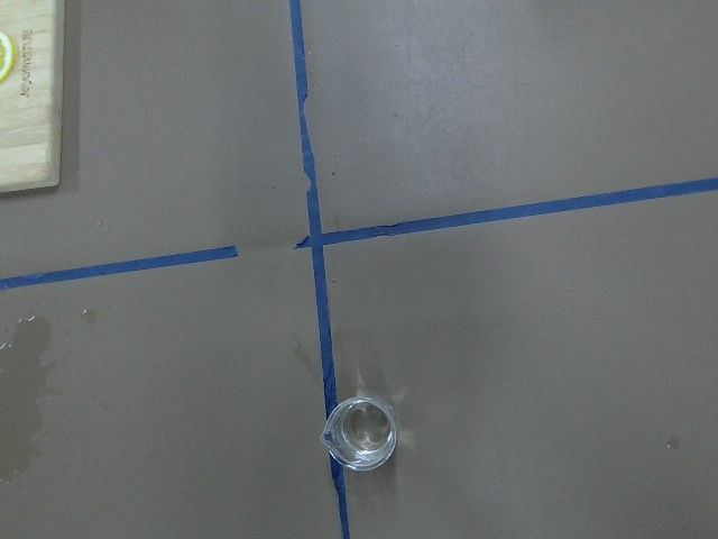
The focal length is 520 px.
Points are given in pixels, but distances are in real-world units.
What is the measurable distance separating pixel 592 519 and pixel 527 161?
0.284 meters

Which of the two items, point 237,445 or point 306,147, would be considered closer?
point 237,445

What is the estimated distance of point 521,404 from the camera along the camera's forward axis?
0.406 m

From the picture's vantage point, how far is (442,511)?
1.317 ft

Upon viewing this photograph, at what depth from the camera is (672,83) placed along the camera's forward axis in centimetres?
43.0

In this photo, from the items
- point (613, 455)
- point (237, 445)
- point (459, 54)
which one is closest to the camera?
point (613, 455)

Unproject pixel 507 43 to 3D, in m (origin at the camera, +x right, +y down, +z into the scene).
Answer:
(0.129, -0.196, 0.453)

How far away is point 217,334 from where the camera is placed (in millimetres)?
445

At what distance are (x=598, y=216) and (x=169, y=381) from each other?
38.3cm

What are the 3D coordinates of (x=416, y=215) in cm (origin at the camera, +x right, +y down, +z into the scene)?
(4.8, -4.5, 44.0)

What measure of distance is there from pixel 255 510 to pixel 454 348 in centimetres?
20.7

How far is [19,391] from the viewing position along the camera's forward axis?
45.9 cm

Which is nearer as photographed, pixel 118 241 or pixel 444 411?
pixel 444 411

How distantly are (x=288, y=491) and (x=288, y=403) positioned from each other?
0.069 meters

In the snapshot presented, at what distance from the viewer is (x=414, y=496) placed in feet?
1.331

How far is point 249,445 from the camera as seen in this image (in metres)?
0.427

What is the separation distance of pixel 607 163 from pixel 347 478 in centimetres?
33.3

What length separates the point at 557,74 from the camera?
44.4cm

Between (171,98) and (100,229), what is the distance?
0.454 ft

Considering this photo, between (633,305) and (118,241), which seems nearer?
(633,305)

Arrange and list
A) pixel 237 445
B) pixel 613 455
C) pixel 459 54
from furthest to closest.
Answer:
pixel 459 54 > pixel 237 445 > pixel 613 455

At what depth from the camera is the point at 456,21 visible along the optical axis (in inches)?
18.20

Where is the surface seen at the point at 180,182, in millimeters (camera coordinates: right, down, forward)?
(-164, -78, 472)
